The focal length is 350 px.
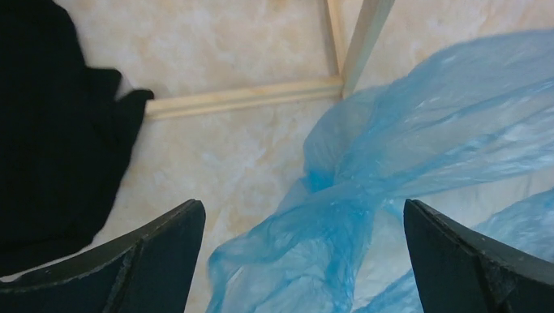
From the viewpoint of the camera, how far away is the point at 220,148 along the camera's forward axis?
458 millimetres

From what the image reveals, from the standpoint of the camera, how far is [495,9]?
1.511 ft

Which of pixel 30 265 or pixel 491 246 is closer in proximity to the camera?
pixel 491 246

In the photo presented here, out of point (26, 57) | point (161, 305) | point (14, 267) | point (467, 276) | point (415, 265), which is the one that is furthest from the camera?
point (26, 57)

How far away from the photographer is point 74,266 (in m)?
0.081

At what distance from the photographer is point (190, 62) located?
47.8cm

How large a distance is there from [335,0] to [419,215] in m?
0.419

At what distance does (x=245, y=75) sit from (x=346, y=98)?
138 mm

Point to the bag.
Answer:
(407, 174)

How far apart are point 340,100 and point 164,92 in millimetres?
232

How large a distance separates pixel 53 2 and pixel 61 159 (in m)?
0.221

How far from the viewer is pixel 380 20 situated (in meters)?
0.258

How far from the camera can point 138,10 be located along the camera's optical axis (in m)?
0.494

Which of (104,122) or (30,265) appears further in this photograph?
(104,122)

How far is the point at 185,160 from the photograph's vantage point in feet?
1.505

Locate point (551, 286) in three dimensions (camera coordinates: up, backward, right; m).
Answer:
(-0.022, -0.055, 0.047)

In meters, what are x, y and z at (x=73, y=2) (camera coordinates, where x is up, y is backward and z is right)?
(0.213, -0.502, -0.280)

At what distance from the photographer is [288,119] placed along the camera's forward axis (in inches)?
18.01
